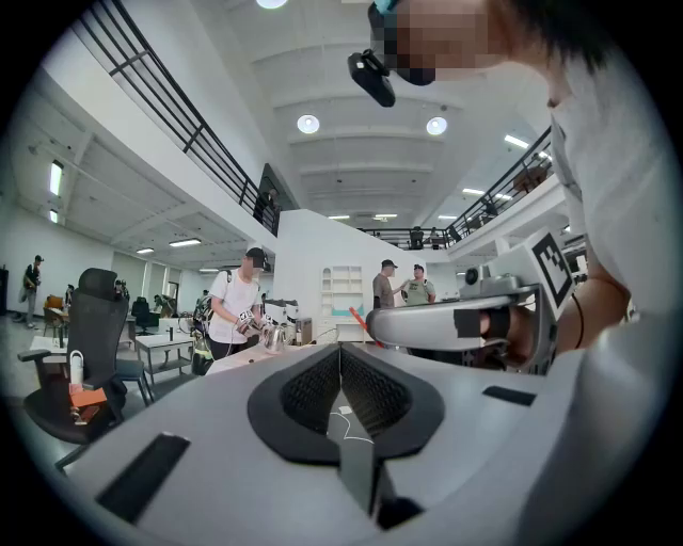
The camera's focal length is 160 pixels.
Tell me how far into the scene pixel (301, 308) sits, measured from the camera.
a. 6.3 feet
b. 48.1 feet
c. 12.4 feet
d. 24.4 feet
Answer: c
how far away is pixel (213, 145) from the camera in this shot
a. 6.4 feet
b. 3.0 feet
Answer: a
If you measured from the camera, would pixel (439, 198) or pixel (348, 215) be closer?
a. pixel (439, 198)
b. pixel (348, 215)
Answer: a
